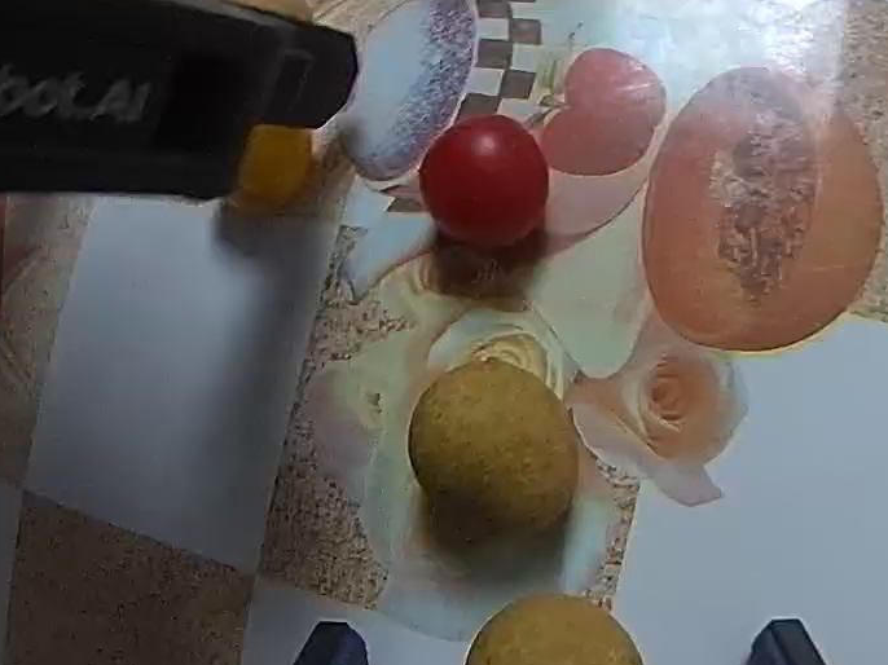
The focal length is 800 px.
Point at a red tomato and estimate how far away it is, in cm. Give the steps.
Pixel: (484, 171)
Edges: (418, 181), (548, 181)
Span in pixels = 548 - 418 = 130 px
Actual span: about 2.1 cm
Distance from the camera = focal length * actual span / span in pixels = 800 * 2.1 / 130 = 12.9 cm
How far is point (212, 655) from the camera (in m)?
0.137
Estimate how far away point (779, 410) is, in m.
0.127
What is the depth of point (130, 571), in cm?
14.1
